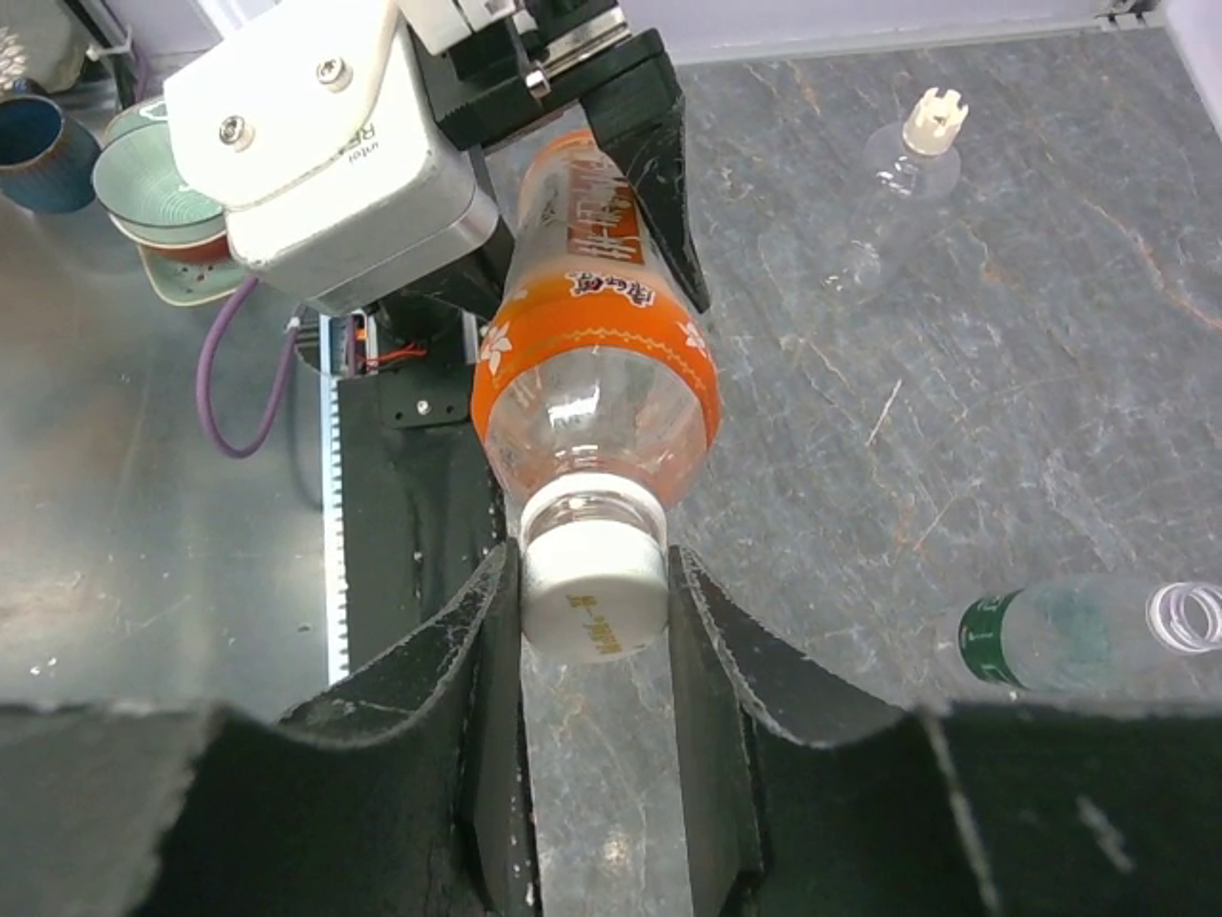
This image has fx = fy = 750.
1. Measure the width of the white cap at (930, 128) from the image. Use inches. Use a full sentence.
For the white cap at (930, 128), the width is 1.2 in.
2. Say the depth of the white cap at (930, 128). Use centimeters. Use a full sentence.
Along the camera's viewing axis, the white cap at (930, 128) is 47.6 cm out.
